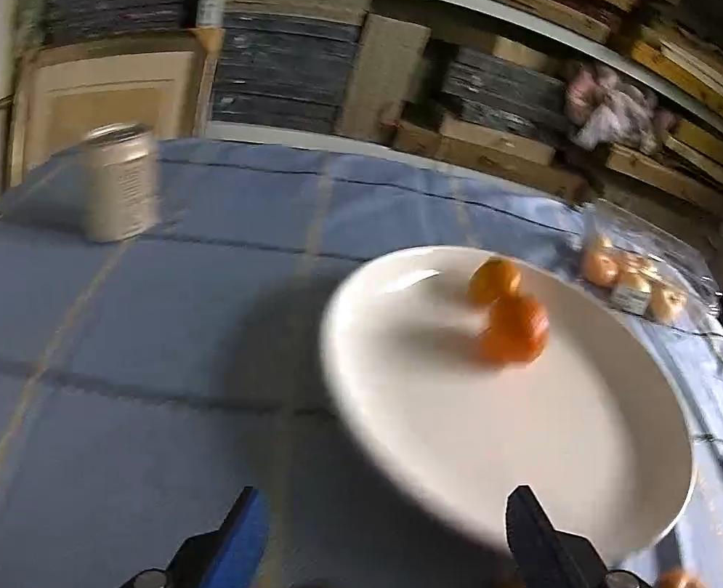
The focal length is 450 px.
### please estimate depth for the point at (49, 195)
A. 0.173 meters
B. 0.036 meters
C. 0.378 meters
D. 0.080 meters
C.

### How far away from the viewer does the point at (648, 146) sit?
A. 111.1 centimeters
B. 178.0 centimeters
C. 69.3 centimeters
A.

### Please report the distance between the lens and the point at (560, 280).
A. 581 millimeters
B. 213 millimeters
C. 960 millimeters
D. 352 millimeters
D.

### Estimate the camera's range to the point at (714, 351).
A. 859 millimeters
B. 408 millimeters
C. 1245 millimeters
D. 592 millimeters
B.

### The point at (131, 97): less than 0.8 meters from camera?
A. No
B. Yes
A.

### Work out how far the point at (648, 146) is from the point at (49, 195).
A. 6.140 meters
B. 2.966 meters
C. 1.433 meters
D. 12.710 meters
C.

